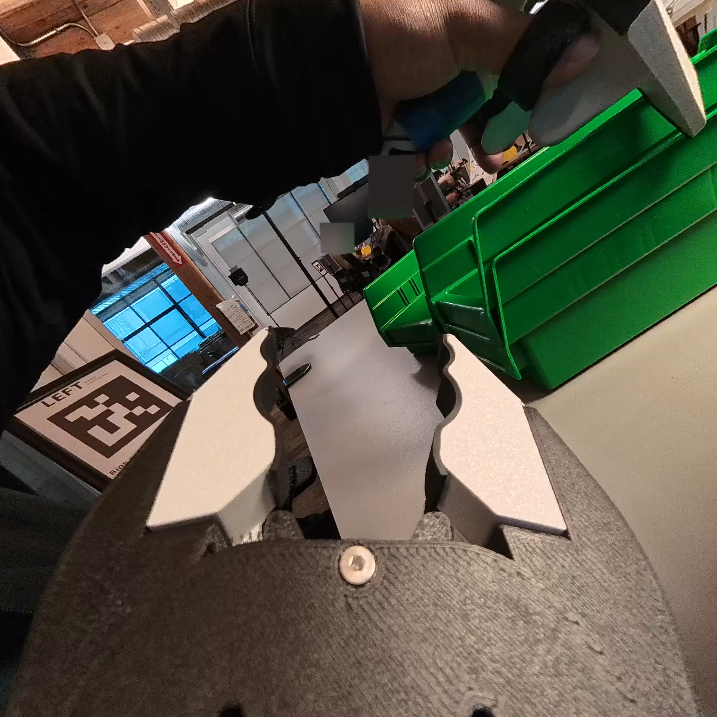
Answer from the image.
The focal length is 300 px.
Query: Distance of the spot at (x=605, y=324) from camera < 7.9 centimeters? (Y/N)
Result: N
Query: Distance of the spot at (x=47, y=426) from camera < 30 centimeters? (Y/N)
Result: N
Query: Distance of the spot at (x=309, y=29) from camera < 7 centimeters? (Y/N)
Result: N
Query: Distance of the spot at (x=298, y=398) from camera < 20 centimeters? (Y/N)
Result: N
Query: Distance of the spot at (x=505, y=378) from camera < 56 centimeters? (Y/N)
Result: Y
